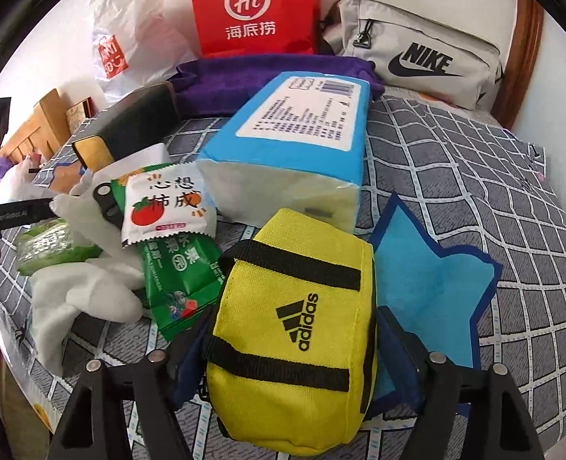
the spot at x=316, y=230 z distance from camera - 12.1 centimetres
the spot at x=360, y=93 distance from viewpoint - 16.1 centimetres
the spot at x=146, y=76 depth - 35.2 centimetres
